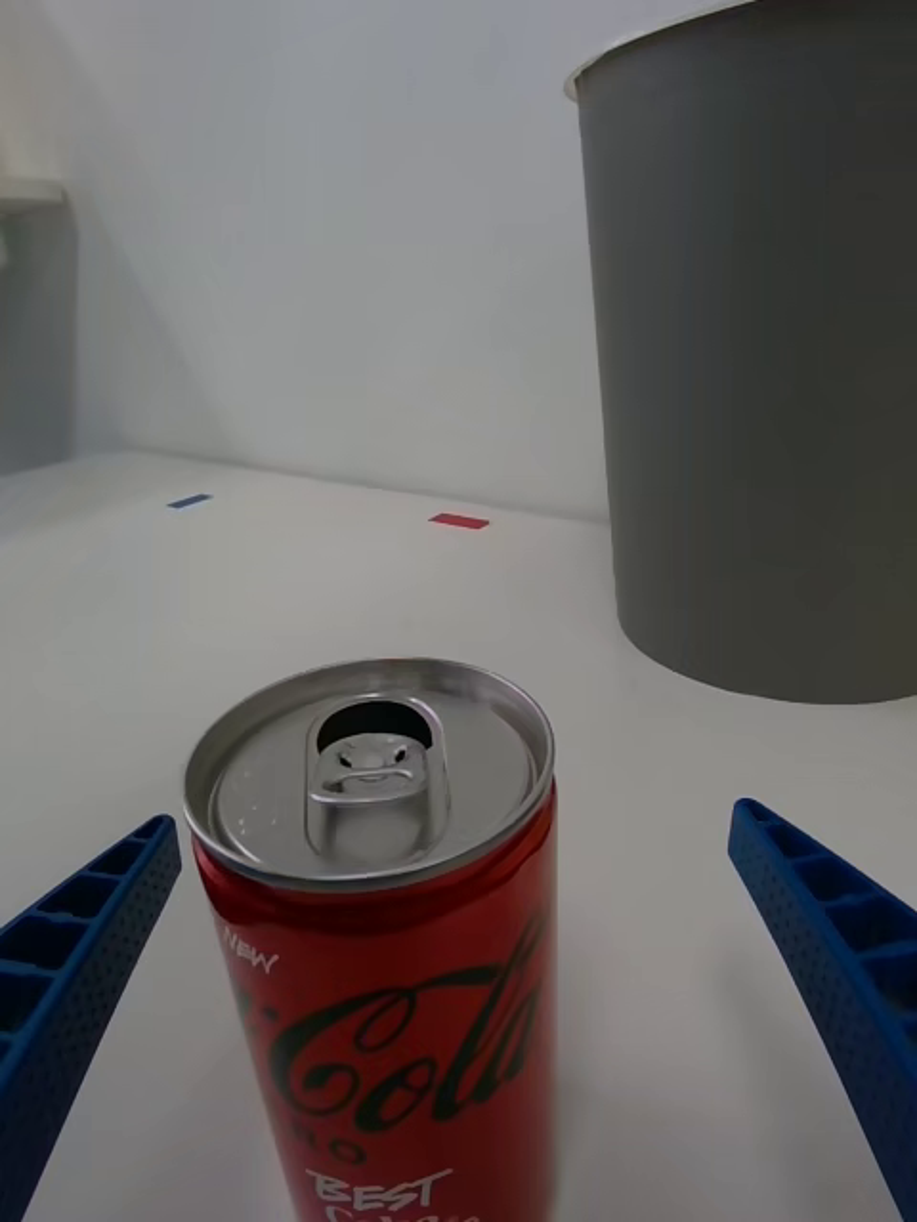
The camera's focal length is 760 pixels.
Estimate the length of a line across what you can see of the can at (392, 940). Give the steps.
Physical size ≈ 4.7 cm
Opposite edges: (220, 940), (554, 940)
Apparent size = 554 − 220 = 334 px
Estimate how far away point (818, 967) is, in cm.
10.5
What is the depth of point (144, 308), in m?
0.733
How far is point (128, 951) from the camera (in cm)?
11.7
